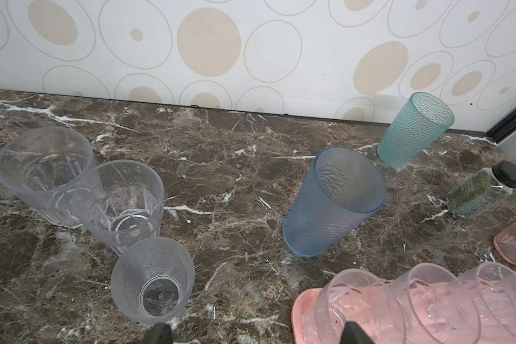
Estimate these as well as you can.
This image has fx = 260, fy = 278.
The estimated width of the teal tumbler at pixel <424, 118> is 7cm.
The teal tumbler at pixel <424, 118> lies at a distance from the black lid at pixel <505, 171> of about 14cm.
